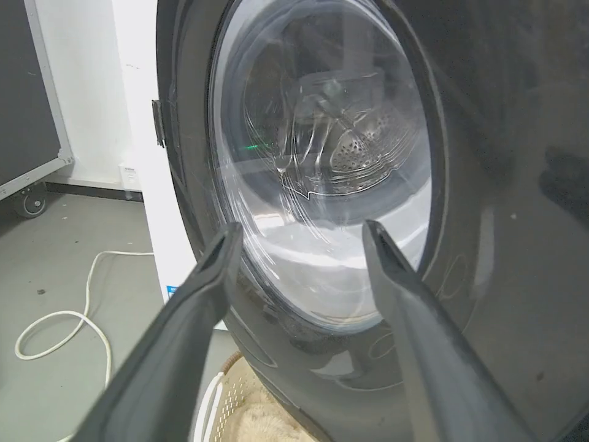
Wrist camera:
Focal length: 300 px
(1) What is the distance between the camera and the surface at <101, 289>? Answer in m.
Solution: 0.788 m
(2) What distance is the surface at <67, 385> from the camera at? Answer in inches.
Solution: 22.5 in
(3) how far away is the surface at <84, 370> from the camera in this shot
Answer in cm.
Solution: 59.9 cm
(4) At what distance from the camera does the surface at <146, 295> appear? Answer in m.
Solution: 0.772 m
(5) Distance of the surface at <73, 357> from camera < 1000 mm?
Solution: yes
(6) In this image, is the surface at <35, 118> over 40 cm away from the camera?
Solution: yes
